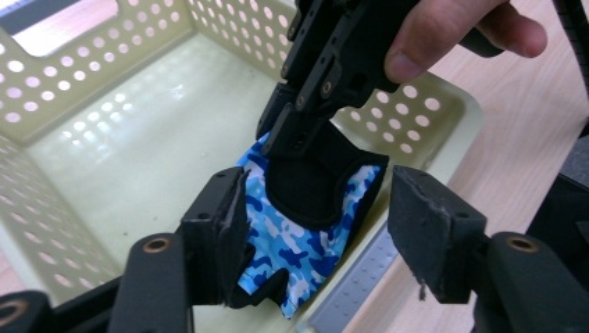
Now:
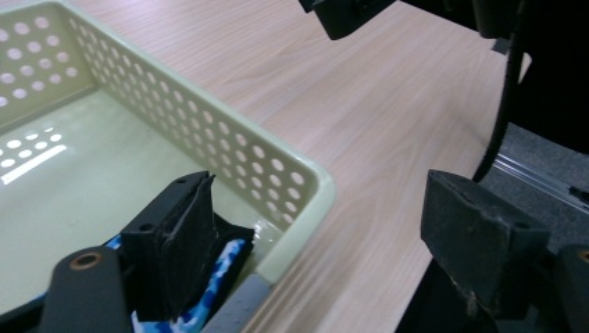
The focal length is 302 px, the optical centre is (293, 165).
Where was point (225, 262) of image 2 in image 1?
[360, 188]
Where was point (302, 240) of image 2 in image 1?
[457, 158]
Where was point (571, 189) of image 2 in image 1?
out of view
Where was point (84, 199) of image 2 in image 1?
[207, 134]
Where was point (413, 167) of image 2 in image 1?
[526, 100]
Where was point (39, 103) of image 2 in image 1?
[151, 48]
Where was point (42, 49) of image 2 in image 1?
out of view
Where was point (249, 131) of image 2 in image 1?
hidden
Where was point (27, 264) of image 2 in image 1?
[174, 188]
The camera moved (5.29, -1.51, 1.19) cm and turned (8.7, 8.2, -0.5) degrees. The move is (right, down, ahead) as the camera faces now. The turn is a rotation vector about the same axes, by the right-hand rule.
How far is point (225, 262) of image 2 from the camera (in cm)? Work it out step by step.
Same point in image 1: (360, 188)
Lens distortion: small
With the camera's turn undone = (360, 188) rotated by (-8.7, -8.2, 0.5) degrees = (316, 235)
Disparity in x = 316 - 225 = 91 px
Pixels from centre = 316 - 293 = 23 px
Depth = (focal length * move right - pixels from centre * move ahead) / disparity = (302 * 5.29 - 23 * 1.19) / 91 = (1597.58 - 27.37) / 91 = 1570.21 / 91 = 17.3 cm
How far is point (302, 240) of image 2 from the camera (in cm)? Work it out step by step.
Same point in image 1: (457, 158)
Lens distortion: small
With the camera's turn undone = (457, 158) rotated by (-8.7, -8.2, 0.5) degrees = (406, 204)
Disparity in x = 406 - 302 = 104 px
Pixels from centre = 406 - 293 = 113 px
Depth = (focal length * move right - pixels from centre * move ahead) / disparity = (302 * 5.29 - 113 * 1.19) / 104 = (1597.58 - 134.47) / 104 = 1463.11 / 104 = 14.1 cm
